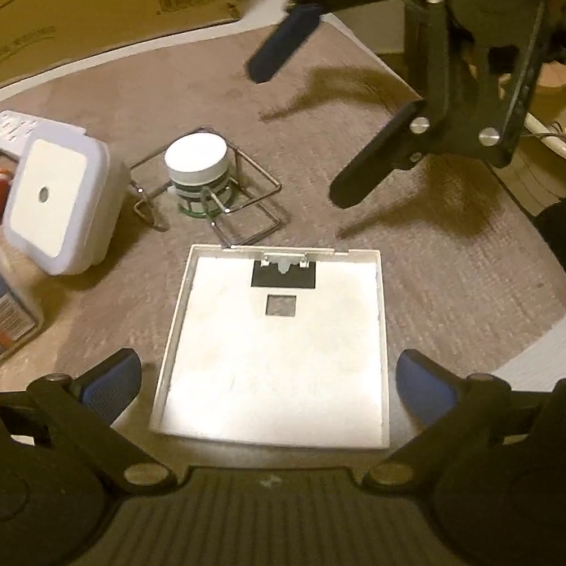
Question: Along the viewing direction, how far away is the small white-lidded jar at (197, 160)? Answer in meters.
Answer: Roughly 0.192 m from the viewpoint.

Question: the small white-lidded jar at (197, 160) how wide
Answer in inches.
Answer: Approximately 1.2 in.

